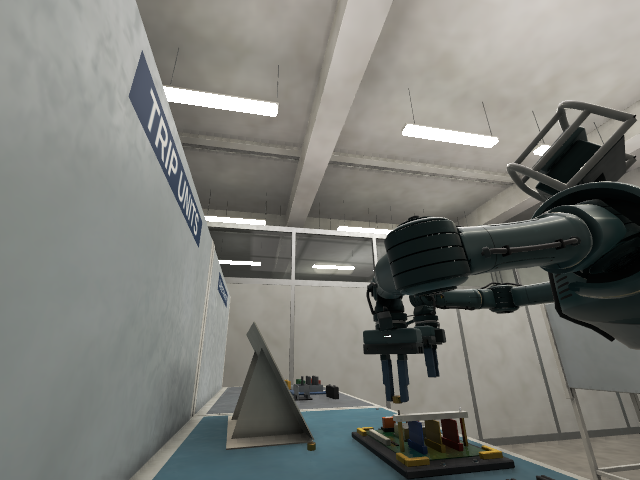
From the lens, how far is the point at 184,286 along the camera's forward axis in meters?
0.790

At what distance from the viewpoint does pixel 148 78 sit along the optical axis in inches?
18.22

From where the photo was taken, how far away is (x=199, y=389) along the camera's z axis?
1.141 meters

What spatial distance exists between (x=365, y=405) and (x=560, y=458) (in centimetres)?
357.5

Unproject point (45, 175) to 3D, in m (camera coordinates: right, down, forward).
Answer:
(-0.235, -0.055, 0.257)

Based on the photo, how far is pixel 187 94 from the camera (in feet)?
9.369

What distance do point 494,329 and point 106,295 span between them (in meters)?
4.958

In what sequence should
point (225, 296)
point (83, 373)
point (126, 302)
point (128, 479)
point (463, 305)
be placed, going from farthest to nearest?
point (225, 296), point (463, 305), point (128, 479), point (126, 302), point (83, 373)

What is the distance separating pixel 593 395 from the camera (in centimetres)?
425.7

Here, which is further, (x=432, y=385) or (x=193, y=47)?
(x=432, y=385)

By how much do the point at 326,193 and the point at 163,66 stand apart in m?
3.358

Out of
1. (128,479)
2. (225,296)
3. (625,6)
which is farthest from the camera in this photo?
(625,6)

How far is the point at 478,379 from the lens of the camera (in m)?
3.987

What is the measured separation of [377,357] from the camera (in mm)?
3812

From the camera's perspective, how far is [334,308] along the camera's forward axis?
3925mm

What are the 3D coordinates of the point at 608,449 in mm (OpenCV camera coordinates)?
(3373, 2449, 3512)

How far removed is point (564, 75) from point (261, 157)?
4.071 meters

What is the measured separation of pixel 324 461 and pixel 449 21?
3.689 m

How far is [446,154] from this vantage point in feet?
15.898

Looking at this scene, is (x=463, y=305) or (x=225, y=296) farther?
(x=225, y=296)

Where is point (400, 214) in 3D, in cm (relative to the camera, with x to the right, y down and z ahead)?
(183.7, -58.2, 685.5)

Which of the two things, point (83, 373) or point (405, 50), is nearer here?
point (83, 373)

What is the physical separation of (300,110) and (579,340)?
12.525 ft
